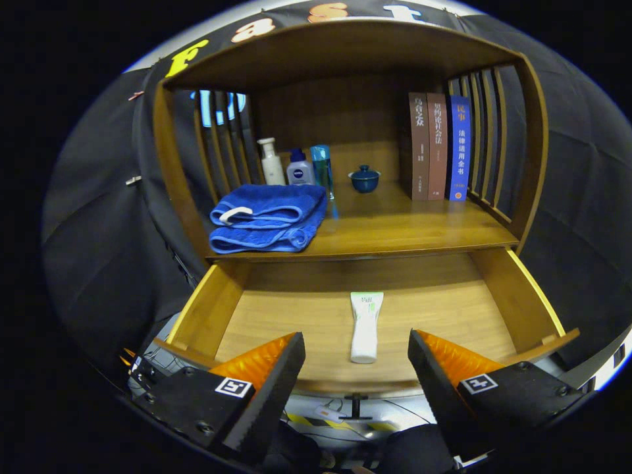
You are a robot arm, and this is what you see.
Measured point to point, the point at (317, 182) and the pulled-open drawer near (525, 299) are 46.3 cm apart.
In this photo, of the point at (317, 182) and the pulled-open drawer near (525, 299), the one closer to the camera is the pulled-open drawer near (525, 299).
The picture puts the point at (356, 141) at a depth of 50.4 cm.
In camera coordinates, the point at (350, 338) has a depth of 28.0 cm.
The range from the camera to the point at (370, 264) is 41.1 cm.
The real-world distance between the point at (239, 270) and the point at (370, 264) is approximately 26.2 cm.
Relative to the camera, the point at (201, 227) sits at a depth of 33.5 cm.
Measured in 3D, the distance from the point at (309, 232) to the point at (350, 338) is 19.3 cm.
